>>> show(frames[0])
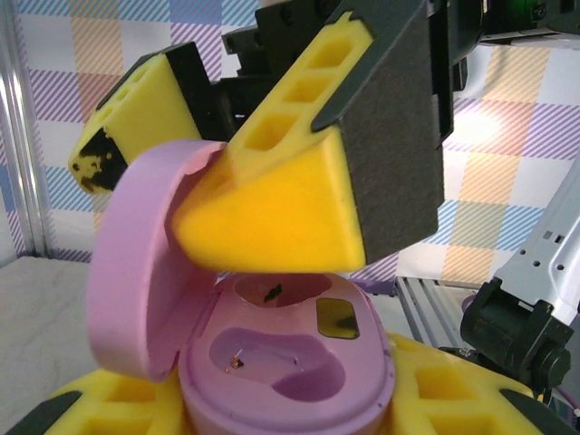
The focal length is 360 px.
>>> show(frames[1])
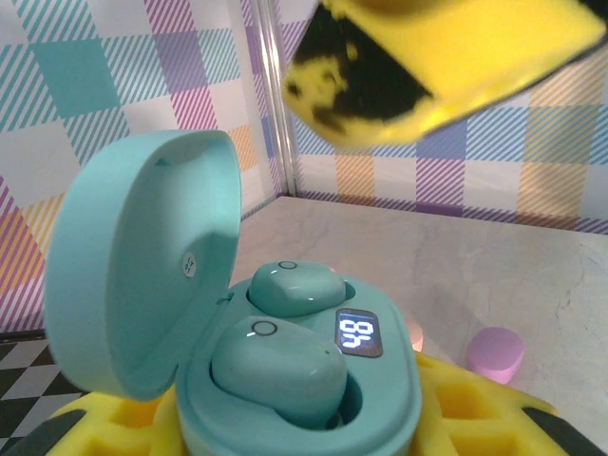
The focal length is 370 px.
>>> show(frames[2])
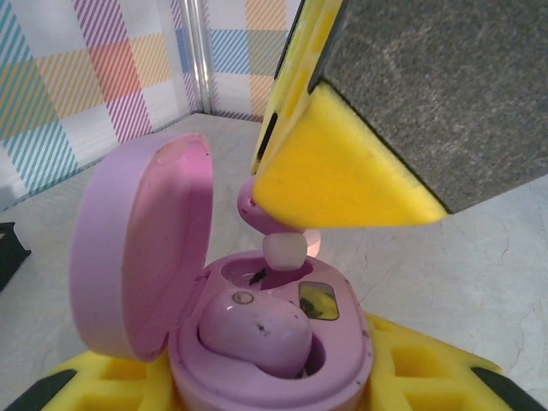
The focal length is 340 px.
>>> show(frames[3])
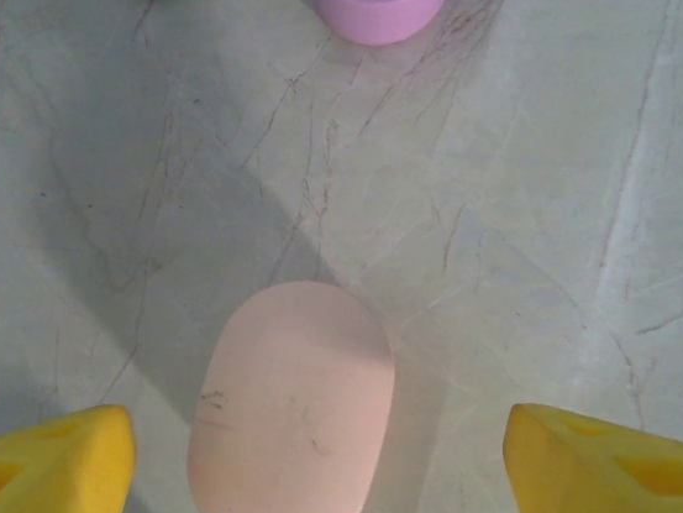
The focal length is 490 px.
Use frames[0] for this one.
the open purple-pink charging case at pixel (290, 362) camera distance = 6 centimetres
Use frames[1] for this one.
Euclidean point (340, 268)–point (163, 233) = 48 centimetres
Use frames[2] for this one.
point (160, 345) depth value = 6 centimetres
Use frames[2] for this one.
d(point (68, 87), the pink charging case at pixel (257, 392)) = 60 centimetres
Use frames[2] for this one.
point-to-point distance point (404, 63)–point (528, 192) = 51 centimetres
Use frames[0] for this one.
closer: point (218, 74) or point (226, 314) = point (226, 314)
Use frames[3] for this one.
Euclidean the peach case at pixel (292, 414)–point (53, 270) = 8 centimetres
